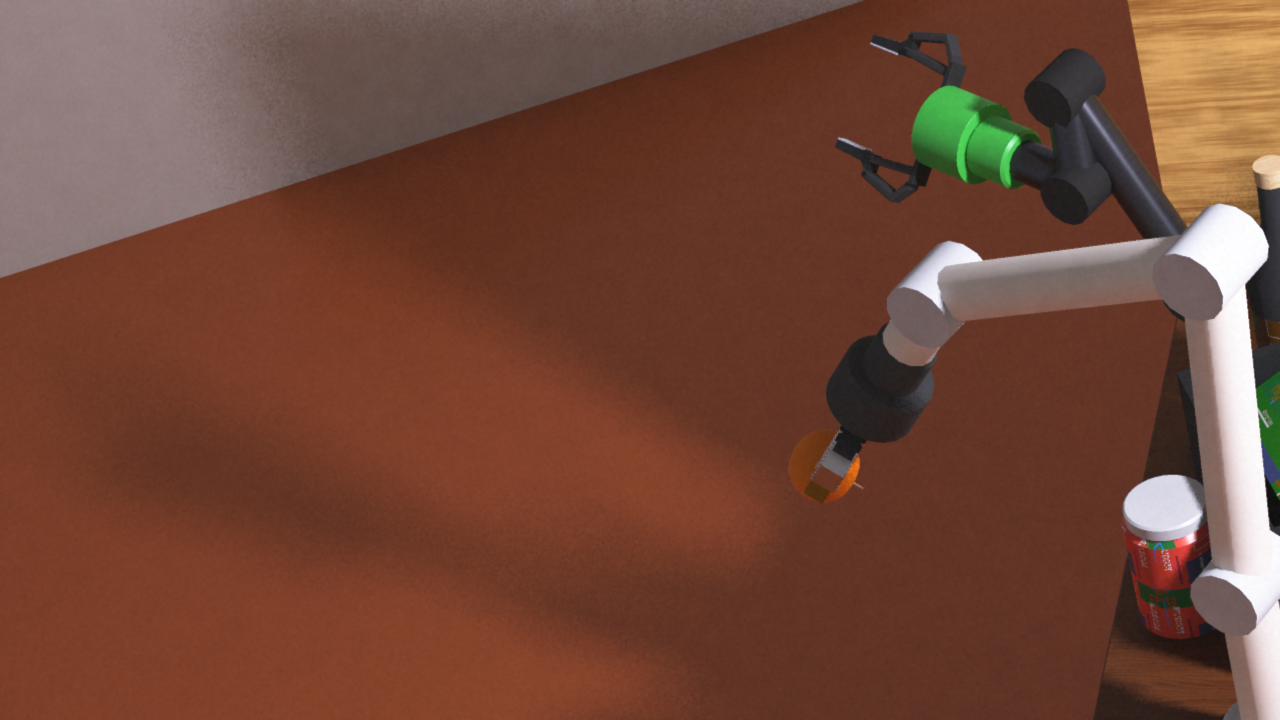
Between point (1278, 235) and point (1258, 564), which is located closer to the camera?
point (1258, 564)

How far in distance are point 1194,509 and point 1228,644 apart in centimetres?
18.7

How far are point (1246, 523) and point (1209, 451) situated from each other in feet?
0.260

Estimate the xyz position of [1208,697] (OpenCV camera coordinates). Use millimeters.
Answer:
(499, 296, 3328)

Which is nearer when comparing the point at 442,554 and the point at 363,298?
the point at 442,554

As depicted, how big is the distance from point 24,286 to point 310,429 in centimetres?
71.1

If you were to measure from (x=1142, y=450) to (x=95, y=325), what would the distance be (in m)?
1.677

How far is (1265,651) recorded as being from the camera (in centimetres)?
316.2

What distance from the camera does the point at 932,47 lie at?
5.738 metres

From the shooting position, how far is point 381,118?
229.32 inches

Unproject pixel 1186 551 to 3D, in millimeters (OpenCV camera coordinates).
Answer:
(480, 168, 3330)

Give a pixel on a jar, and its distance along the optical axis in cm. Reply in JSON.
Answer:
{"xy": [1167, 552], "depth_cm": 332.9}

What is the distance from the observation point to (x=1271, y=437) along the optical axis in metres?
3.364

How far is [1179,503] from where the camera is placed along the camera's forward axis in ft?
10.964

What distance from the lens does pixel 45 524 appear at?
5281 millimetres

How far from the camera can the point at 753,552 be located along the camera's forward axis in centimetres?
486.6

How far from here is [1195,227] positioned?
2.931 metres

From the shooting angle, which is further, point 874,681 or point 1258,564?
point 874,681
